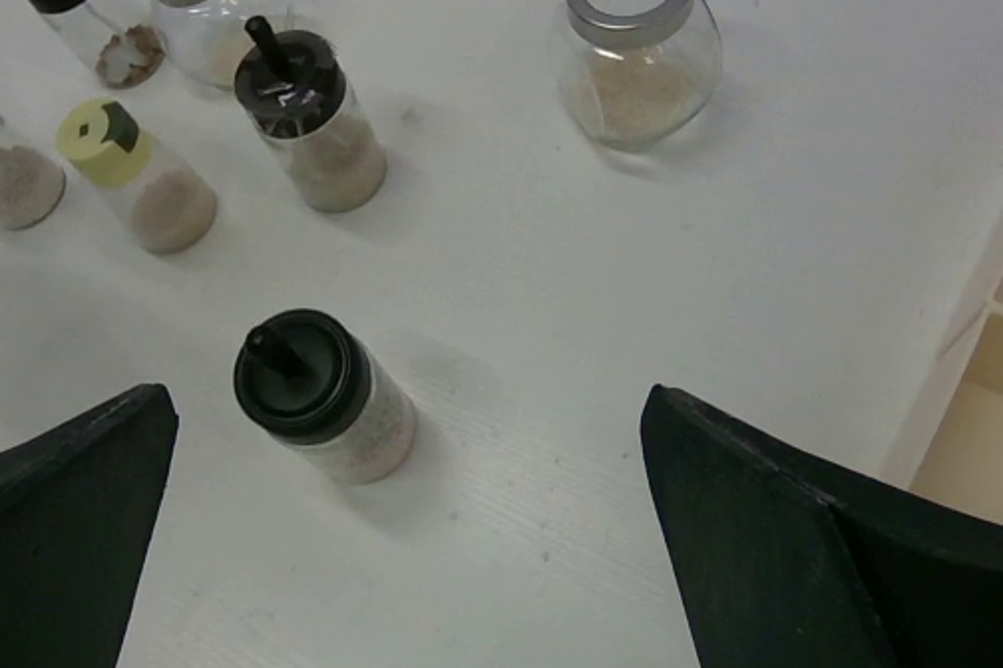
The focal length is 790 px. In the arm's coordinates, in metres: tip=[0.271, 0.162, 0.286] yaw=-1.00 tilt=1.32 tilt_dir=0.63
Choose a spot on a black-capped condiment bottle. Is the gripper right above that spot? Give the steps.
Black-capped condiment bottle: pixel (311, 384)
Going straight down, the gripper lands at: (547, 571)
Offset right in the image ≈ -0.090 m
Offset up in the image ≈ 0.072 m
Image right, in the arm's axes = (cos(yaw), sin(yaw)) = (cos(-1.00), sin(-1.00)) = (0.540, -0.841)
Image up, in the arm's axes = (-sin(yaw), cos(yaw)) = (0.841, 0.540)
Move = offset right × image right + offset up × image up = -0.090 × (0.540, -0.841) + 0.072 × (0.841, 0.540) = (0.012, 0.115) m
New position = tip + move = (0.271, 0.162) + (0.012, 0.115) = (0.283, 0.277) m
Distance to move = √(0.012² + 0.115²) = 0.116 m
Lined up (within 0.02 m)? 0.116 ≥ 0.02, so no
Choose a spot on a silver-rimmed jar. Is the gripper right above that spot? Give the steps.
Silver-rimmed jar: pixel (637, 36)
Going straight down, the gripper lands at: (547, 571)
Offset right in the image ≈ 0.077 m
Offset up in the image ≈ 0.251 m
Image right, in the arm's axes = (cos(yaw), sin(yaw)) = (cos(-1.00), sin(-1.00)) = (0.540, -0.841)
Image up, in the arm's axes = (-sin(yaw), cos(yaw)) = (0.841, 0.540)
Move = offset right × image right + offset up × image up = 0.077 × (0.540, -0.841) + 0.251 × (0.841, 0.540) = (0.253, 0.071) m
New position = tip + move = (0.271, 0.162) + (0.253, 0.071) = (0.524, 0.233) m
Distance to move = √(0.253² + 0.071²) = 0.263 m
Lined up (within 0.02 m)? 0.263 ≥ 0.02, so no
